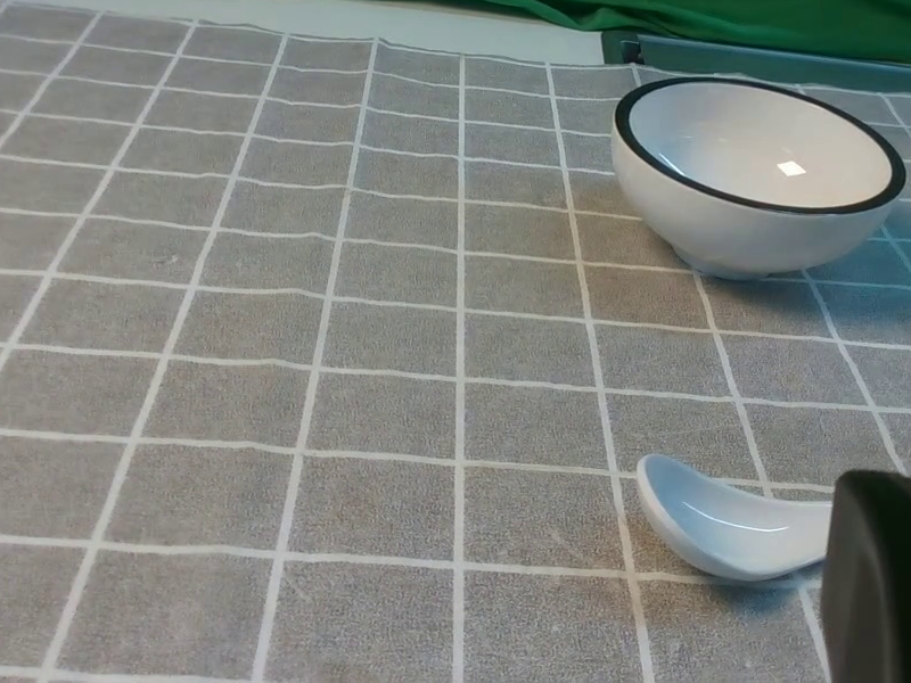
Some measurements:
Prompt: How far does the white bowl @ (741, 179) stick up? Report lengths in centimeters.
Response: It's 5.3 cm tall.

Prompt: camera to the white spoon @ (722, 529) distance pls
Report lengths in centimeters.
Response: That's 28.5 cm.

